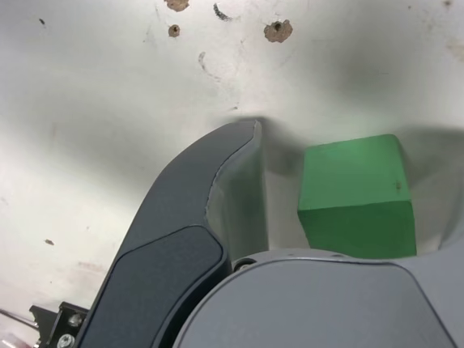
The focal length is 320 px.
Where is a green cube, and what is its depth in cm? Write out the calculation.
Position in the image: (355, 205)
Opposite edges: (298, 211), (409, 193)
Size in pixels = √((409 - 298)² + (211 - 193)²) = 112 px
Actual size ≈ 3.8 cm
Distance = focal length × actual size / size in pixels = 320 × 3.8 / 112 = 10.9 cm
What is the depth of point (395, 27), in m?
0.11
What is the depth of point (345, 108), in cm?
13.2
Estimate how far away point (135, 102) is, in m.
0.15
